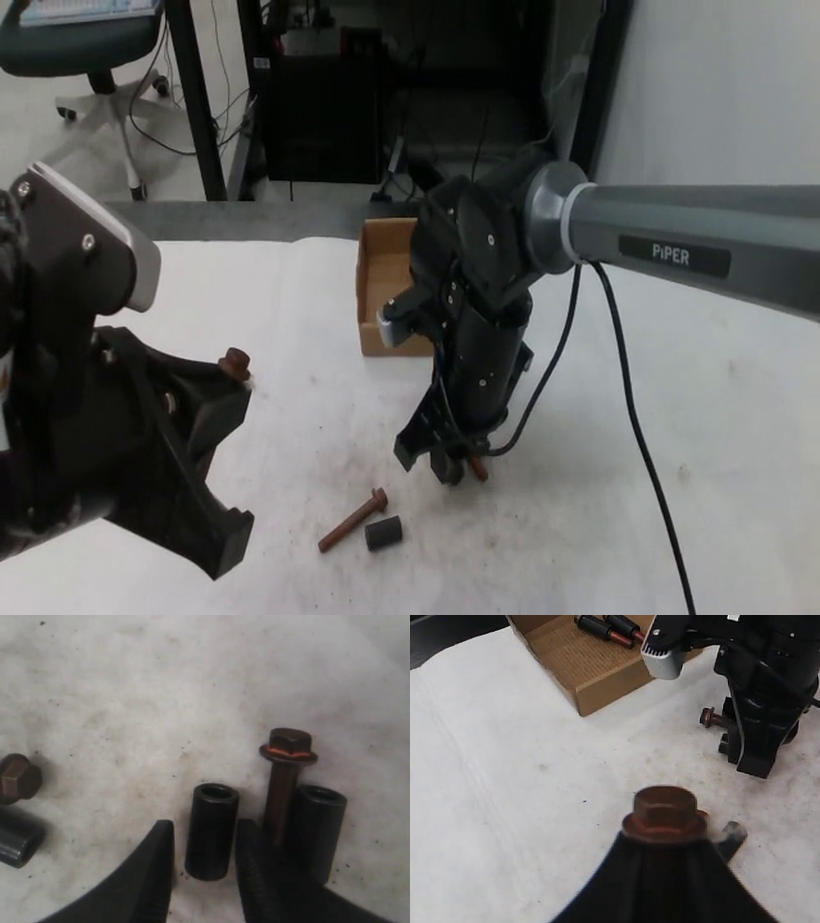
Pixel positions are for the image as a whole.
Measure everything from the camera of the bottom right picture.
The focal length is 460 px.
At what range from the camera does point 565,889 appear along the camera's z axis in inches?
14.15

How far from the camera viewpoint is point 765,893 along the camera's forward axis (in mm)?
341

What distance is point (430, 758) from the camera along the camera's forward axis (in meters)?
0.44

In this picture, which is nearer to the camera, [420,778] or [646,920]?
[646,920]

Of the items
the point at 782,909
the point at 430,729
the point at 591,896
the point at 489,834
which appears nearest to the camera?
the point at 591,896

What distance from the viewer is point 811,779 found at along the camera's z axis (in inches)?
15.18

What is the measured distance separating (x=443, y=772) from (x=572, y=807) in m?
0.12

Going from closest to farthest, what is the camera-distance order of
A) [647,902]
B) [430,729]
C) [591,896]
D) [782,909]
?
[591,896] → [647,902] → [782,909] → [430,729]

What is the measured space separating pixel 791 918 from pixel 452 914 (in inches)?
9.67

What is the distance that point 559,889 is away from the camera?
0.36m

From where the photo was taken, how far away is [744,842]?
0.36m

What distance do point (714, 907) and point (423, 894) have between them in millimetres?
338

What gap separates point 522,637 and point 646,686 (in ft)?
0.44

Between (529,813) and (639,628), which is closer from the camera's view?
(529,813)

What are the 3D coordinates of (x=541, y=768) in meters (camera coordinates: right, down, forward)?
(-0.065, -0.001, 0.421)

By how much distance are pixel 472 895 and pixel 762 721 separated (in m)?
0.25

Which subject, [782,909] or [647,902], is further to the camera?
[782,909]

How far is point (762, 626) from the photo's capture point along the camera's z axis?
28.0 centimetres

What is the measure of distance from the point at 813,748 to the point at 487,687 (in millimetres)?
327

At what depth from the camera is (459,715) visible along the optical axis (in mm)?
466

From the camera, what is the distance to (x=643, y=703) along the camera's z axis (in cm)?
45.1

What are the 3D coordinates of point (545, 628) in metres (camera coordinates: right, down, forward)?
(-0.079, -0.160, 0.522)

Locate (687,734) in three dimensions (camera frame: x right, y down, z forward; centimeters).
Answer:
(6.7, -3.3, 42.5)
